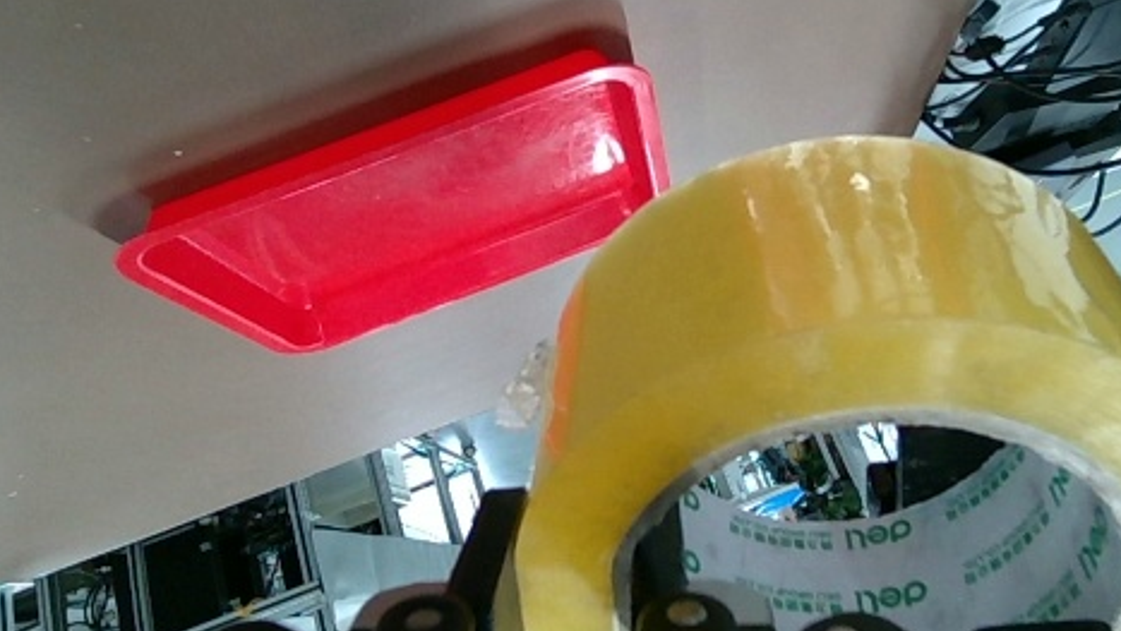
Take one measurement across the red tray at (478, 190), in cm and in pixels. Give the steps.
Physical size ~ 33.8 cm
Edges: (177, 301), (657, 124)
Size in the image = sqrt((657 - 177)**2 + (301 - 124)**2) = 512 px
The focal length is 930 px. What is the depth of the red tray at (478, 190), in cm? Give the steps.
Distance = focal length * physical size / size in the image = 930 * 33.8 / 512 = 61.4 cm
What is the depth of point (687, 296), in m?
0.122
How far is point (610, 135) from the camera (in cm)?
66.8
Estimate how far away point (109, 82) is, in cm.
44.7
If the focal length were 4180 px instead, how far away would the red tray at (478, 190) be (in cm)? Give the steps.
Distance = focal length * physical size / size in the image = 4180 * 33.8 / 512 = 275.9 cm
